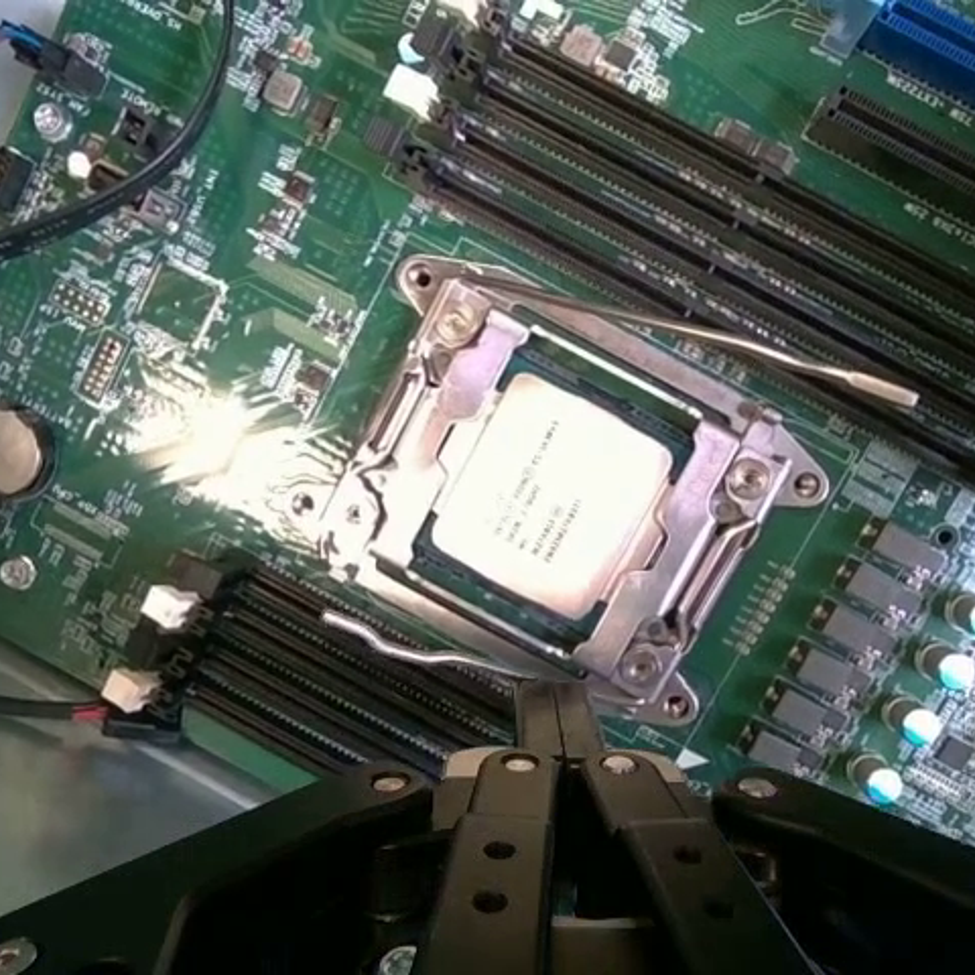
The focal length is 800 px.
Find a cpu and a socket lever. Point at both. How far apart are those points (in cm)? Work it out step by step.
Cpu: at (543, 494), depth ~ 16.5 cm
Socket lever: at (797, 362), depth ~ 16.5 cm
Difference across the image ~ 5.9 cm
Depth difference = 16.5 - 16.5 = 0.0 cm
Distance = sqrt(difference across the image**2 + depth difference**2) = sqrt(5.9**2 + 0.0**2) = 5.9 cm
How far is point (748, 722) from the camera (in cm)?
17.5
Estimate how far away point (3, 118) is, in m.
0.187
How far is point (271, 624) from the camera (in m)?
0.177
